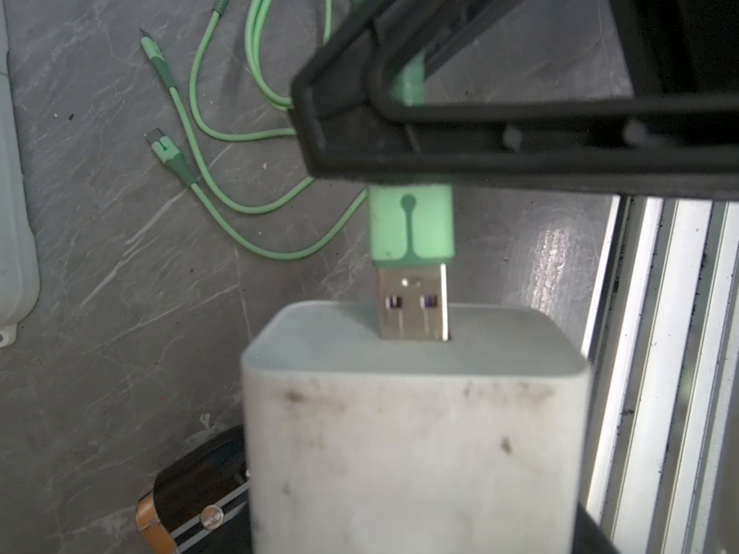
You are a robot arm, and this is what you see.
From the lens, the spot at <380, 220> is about 6.7 cm away.
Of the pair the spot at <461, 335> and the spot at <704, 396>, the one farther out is the spot at <704, 396>.
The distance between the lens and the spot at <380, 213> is 6.7 cm.
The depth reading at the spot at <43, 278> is 24.8 cm.
